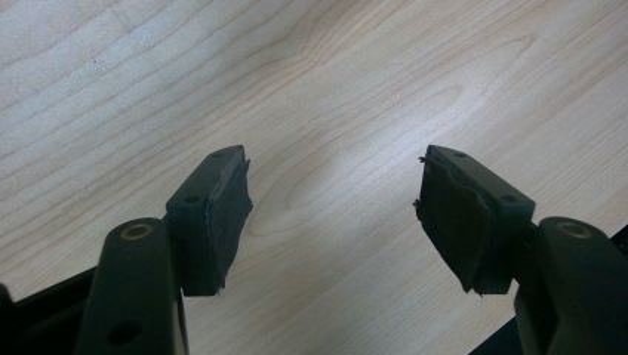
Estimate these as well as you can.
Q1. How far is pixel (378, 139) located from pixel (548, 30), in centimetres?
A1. 10.8 centimetres

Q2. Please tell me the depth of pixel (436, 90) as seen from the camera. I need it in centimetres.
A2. 15.8 centimetres

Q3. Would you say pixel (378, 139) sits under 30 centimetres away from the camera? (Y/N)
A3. Y

